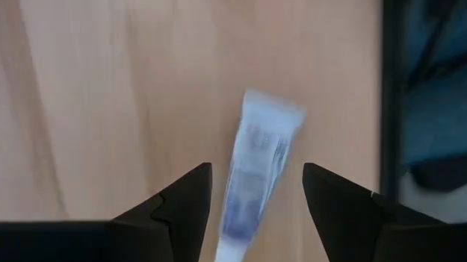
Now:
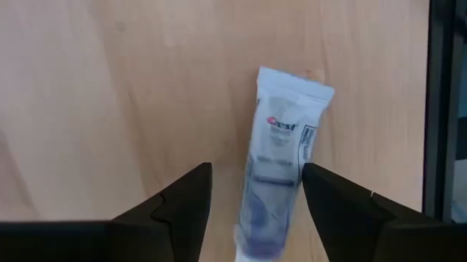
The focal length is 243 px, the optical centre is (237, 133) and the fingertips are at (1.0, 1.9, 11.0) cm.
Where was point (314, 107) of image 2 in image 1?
[288, 125]
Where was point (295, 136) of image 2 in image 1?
[271, 147]
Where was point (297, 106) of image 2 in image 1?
[274, 122]
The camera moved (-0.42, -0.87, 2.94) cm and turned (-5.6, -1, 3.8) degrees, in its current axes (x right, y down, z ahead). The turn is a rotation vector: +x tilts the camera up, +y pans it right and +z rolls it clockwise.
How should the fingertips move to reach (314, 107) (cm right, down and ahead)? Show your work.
Same point in image 1: (288, 125)
Lens distortion: small
With the camera's turn undone = (288, 125) rotated by (5.6, 1, -3.8) degrees = (291, 97)
Shift in x = 291 - 314 = -23 px
Pixels from centre = 291 - 237 = 54 px
Depth = (focal length * move right - pixels from centre * move ahead) / shift = (243 * (-0.42) - 54 * 2.94) / (-23) = (-102.06 - 158.76) / (-23) = -260.82 / (-23) = 11.3 cm
Right of the camera = (x - centre x) * depth / focal length = (314 - 237) * 11.3 / 243 = 3.6 cm
Down from the camera = (y - centre y) * depth / focal length = (107 - 133) * 11.3 / 243 = -1.2 cm
Offset = (right, down, depth) - fingertips = (3.6, -1.2, 11.3) - (1.0, 1.9, 11.0) = (2.6, -3.1, 0.3) cm
Between the fingers? no
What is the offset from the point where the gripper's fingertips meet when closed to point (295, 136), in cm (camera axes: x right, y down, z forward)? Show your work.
Same point in image 1: (271, 147)
Lens distortion: small
With the camera's turn undone = (271, 147) rotated by (5.6, 1, -3.8) degrees = (275, 121)
Shift in x = 275 - 295 = -20 px
Pixels from centre = 275 - 237 = 38 px
Depth = (focal length * move right - pixels from centre * move ahead) / shift = (243 * (-0.42) - 38 * 2.94) / (-20) = (-102.06 - 111.72) / (-20) = -213.78 / (-20) = 10.7 cm
Right of the camera = (x - centre x) * depth / focal length = (295 - 237) * 10.7 / 243 = 2.6 cm
Down from the camera = (y - centre y) * depth / focal length = (136 - 133) * 10.7 / 243 = 0.1 cm
Offset = (right, down, depth) - fingertips = (2.6, 0.1, 10.7) - (1.0, 1.9, 11.0) = (1.6, -1.8, -0.3) cm
Between the fingers? maybe
